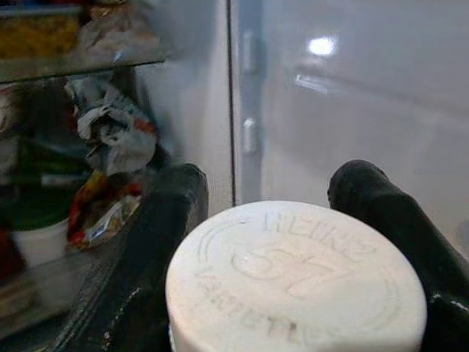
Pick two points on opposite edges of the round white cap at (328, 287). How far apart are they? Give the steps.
True size ≈ 4.0 cm
Opposite edges: (167, 287), (421, 287)
Apparent size = 421 - 167 = 254 px
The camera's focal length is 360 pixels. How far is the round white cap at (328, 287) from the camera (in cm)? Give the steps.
Depth = focal length * true size / apparent size = 360 * 4.0 / 254 = 5.7 cm
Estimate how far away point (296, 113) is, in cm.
30.2
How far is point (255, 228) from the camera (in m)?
0.064
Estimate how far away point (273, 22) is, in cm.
29.6
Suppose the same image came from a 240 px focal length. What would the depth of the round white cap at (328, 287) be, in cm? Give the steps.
Depth = focal length * true size / apparent size = 240 * 4.0 / 254 = 3.8 cm
